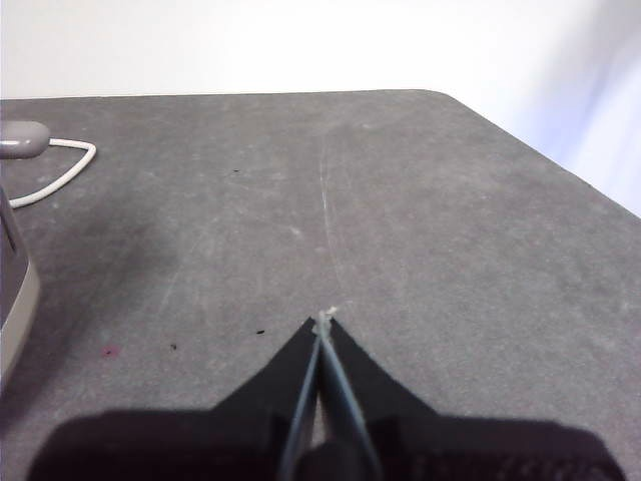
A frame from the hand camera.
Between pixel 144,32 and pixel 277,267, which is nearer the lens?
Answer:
pixel 277,267
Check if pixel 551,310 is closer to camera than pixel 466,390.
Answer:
no
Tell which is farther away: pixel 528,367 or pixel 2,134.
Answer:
pixel 528,367
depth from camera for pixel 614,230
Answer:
around 41.7 centimeters
